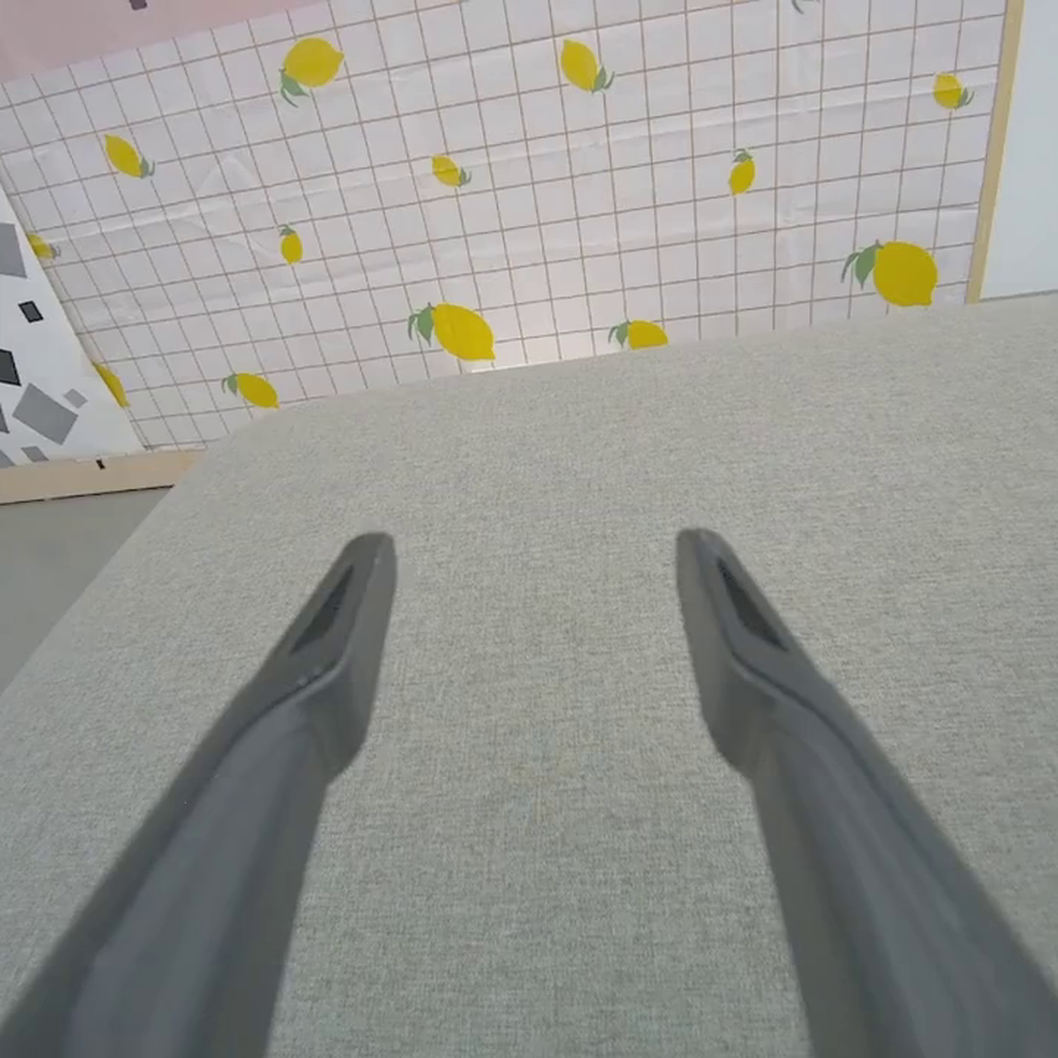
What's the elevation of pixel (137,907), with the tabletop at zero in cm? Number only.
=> 16.6
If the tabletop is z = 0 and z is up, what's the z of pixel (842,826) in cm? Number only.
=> 14.9
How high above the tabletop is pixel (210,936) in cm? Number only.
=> 16.2
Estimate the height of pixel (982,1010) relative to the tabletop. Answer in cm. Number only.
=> 15.2
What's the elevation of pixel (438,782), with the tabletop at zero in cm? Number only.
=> 0.0
